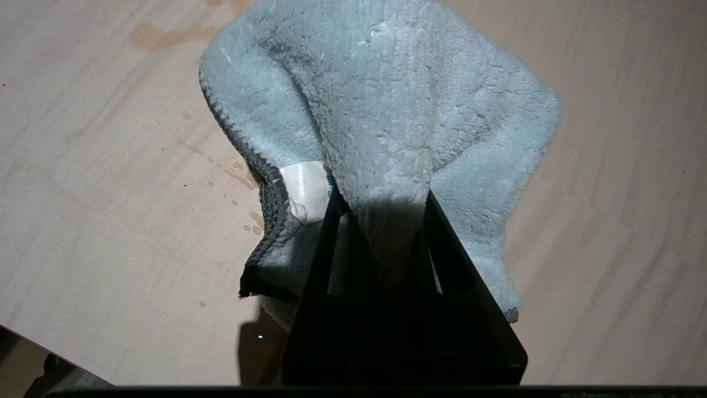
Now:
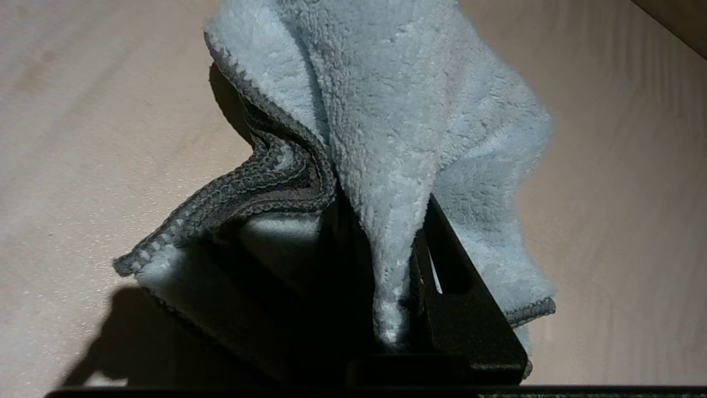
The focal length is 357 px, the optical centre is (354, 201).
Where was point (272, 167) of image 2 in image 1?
moved
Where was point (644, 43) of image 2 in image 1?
out of view
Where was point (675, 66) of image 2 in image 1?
out of view
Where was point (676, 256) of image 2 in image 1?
out of view
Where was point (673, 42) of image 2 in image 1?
out of view
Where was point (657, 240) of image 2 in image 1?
out of view
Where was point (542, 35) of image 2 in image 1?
out of view
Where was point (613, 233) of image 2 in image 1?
out of view
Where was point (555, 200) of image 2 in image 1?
out of view
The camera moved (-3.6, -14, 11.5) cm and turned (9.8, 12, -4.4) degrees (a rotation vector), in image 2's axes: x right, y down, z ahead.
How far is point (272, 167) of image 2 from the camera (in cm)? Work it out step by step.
In image 1: it moved, so can't triangulate
Depth by eye ≈ 12.2 cm
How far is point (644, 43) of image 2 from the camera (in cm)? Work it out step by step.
In image 1: out of view, so can't triangulate
Depth by eye ≈ 21.9 cm
